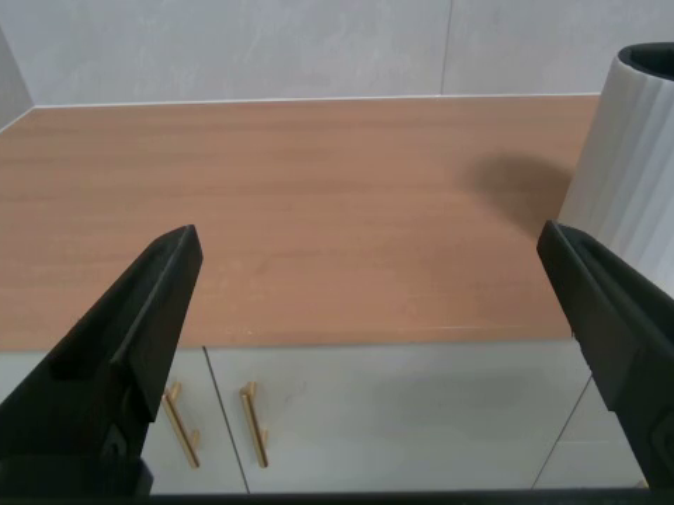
From where this photo was taken, how far away is pixel (288, 21)? -> 78.5 cm or so.
Estimate the distance between the camera and pixel (77, 265). -> Close to 48.6 cm.
the depth at pixel (115, 263)? -> Estimated at 48.4 cm.
quick q: pixel (389, 389) under 100 cm from the cam? -> yes
Please verify whether the lens is less than 130 cm from pixel (378, 476). -> yes
So how far is pixel (167, 83) from pixel (77, 265)? -> Approximately 48.7 cm.
How far off is pixel (167, 83) from whoever took this picture? -> It's 84.3 cm away.
In this picture, how far from the camera is pixel (362, 450)? -> About 56.1 cm from the camera.
